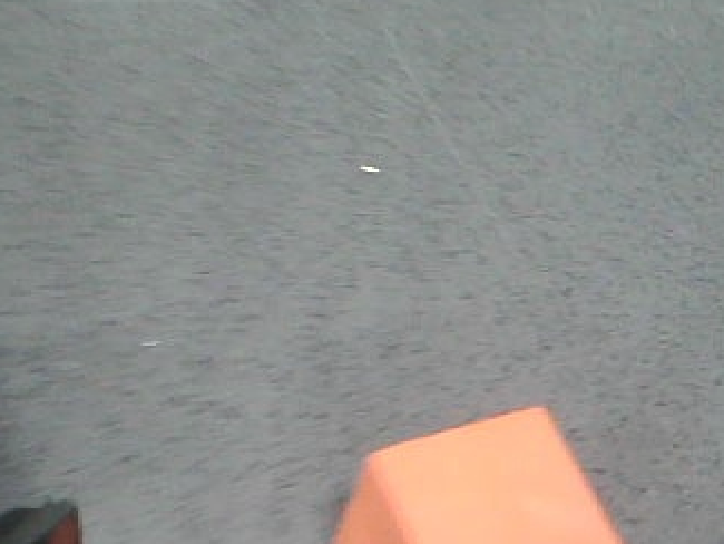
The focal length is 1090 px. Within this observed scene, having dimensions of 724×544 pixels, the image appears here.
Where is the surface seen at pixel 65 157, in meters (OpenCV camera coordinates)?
(-0.114, -0.044, 0.439)

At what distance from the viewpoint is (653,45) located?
58.2 cm

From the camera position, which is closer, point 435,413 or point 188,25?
point 435,413

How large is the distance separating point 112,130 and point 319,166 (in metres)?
0.084

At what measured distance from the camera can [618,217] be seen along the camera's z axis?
0.483 meters

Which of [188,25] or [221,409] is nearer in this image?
[221,409]

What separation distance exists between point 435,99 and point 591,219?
0.094m

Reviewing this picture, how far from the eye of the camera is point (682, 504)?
1.264ft

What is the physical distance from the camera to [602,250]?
46.7cm

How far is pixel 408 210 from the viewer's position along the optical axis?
0.459 m

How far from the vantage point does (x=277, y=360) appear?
393 mm

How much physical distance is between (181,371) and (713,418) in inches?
8.01

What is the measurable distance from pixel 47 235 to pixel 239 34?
0.150 m

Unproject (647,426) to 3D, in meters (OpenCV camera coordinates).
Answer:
(0.108, 0.059, 0.407)

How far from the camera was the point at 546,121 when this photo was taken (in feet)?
1.701

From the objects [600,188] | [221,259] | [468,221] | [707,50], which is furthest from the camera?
[707,50]

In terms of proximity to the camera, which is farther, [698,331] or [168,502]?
[698,331]

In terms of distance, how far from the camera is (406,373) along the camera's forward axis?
40.1 centimetres

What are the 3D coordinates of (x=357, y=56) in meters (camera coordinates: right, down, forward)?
(-0.002, -0.101, 0.521)

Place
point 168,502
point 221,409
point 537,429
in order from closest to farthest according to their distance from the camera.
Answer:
point 537,429, point 168,502, point 221,409

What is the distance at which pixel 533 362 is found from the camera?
16.39 inches

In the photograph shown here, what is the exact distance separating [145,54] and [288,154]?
0.080 metres

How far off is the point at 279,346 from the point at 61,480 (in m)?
0.089
